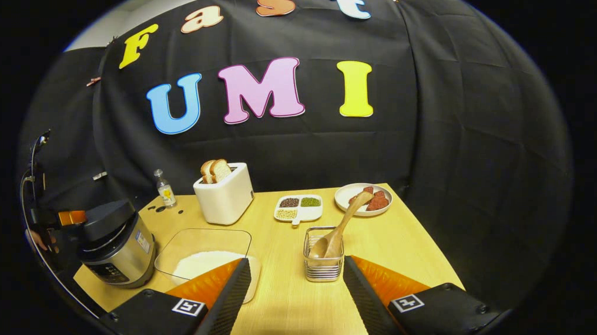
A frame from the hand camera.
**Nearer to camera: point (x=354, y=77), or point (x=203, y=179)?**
point (x=203, y=179)

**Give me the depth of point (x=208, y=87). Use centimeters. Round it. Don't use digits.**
sixty-nine centimetres

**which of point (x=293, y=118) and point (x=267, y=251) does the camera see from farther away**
point (x=293, y=118)

